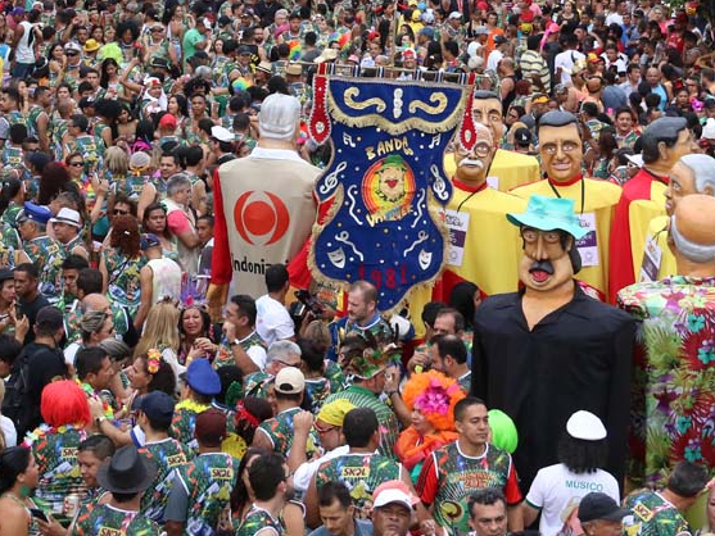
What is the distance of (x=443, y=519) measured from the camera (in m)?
6.77

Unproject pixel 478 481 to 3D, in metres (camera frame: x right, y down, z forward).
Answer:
(0.46, 0.81, 6.77)

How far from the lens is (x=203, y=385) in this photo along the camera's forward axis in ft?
26.0

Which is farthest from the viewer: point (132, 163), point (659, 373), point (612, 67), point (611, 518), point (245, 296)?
point (612, 67)

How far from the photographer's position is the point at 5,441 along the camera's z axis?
8.17m

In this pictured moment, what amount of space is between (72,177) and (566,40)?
943 centimetres

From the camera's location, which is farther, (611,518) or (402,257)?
(402,257)

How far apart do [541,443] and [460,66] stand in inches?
462

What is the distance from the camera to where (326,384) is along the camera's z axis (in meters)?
8.23

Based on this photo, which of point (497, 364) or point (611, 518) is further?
point (497, 364)

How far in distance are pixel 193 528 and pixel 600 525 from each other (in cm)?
188

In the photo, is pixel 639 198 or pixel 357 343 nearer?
pixel 357 343

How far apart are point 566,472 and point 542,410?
0.54 m

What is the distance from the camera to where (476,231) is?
10.1 m

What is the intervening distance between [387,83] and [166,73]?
9.16 m

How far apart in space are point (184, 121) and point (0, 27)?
8.19m

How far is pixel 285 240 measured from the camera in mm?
10510

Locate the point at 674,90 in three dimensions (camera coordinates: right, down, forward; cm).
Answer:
(325, -182, 1805)

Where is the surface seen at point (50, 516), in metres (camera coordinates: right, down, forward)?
(-1.30, 1.05, 7.57)

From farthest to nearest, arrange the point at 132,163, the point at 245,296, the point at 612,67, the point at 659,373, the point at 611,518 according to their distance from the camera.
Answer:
1. the point at 612,67
2. the point at 132,163
3. the point at 245,296
4. the point at 659,373
5. the point at 611,518

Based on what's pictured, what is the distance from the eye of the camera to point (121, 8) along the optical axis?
83.2 feet

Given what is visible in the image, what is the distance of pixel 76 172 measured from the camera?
13.1 meters

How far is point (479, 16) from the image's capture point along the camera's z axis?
84.0ft
